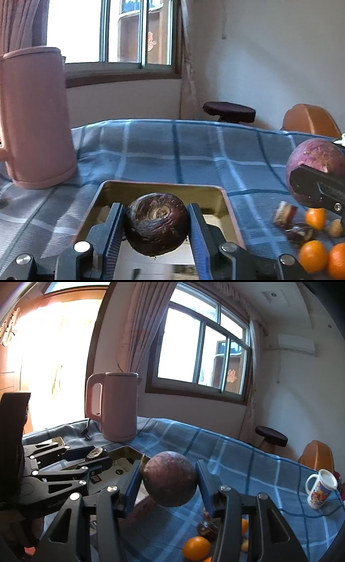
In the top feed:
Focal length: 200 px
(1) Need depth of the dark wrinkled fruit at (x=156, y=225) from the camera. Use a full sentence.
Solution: Seen from the camera, the dark wrinkled fruit at (x=156, y=225) lies at a depth of 98 millimetres.
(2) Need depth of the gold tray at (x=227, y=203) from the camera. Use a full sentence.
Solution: Seen from the camera, the gold tray at (x=227, y=203) lies at a depth of 209 millimetres.
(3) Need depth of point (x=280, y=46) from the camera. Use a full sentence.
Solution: Seen from the camera, point (x=280, y=46) lies at a depth of 2069 millimetres.
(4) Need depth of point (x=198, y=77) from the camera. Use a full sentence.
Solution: Seen from the camera, point (x=198, y=77) lies at a depth of 2690 millimetres.
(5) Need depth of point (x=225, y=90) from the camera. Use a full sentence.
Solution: Seen from the camera, point (x=225, y=90) lies at a depth of 2589 millimetres.
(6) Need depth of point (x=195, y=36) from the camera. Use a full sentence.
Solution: Seen from the camera, point (x=195, y=36) lies at a depth of 2516 millimetres.
